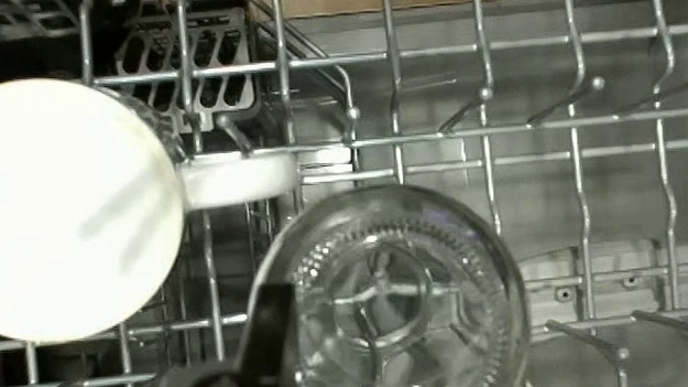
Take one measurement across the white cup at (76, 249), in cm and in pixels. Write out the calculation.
Actual size ≈ 7.9 cm
Opposite edges: (46, 340), (128, 98)
Apparent size = √((128 - 46)² + (340 - 98)²) = 256 px
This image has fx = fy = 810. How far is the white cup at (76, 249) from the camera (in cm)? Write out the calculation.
Distance = focal length × actual size / apparent size = 810 × 7.9 / 256 = 25.0 cm
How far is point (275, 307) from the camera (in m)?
0.143
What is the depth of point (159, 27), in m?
0.534
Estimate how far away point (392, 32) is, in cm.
35.1
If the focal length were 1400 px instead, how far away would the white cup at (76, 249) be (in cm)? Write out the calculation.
Distance = focal length × actual size / apparent size = 1400 × 7.9 / 256 = 43.2 cm
